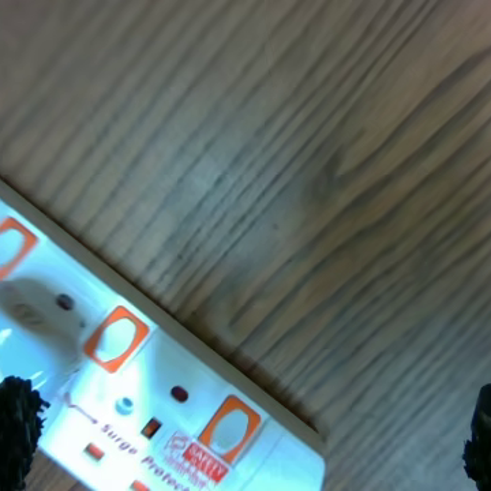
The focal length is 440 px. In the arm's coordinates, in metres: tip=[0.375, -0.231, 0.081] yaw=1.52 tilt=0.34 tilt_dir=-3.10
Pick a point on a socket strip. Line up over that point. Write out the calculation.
Socket strip: pixel (165, 423)
Where the gripper would land: (269, 308)
Error right in the image ≈ -0.037 m
Error up in the image ≈ -0.037 m
Image right, in the arm's axes = (cos(yaw), sin(yaw)) = (cos(1.52), sin(1.52)) = (0.051, 0.999)
Image up, in the arm's axes = (-sin(yaw), cos(yaw)) = (-0.999, 0.051)
Move = error right × image right + error up × image up = -0.037 × (0.051, 0.999) + (-0.037) × (-0.999, 0.051) = (0.035, -0.039) m
Target = tip + move = (0.375, -0.231) + (0.035, -0.039) = (0.410, -0.270) m
Length of the move = √(0.035² + (-0.039)²) = 0.052 m
Lined up already (within 0.02 m)? 0.052 ≥ 0.02, so no
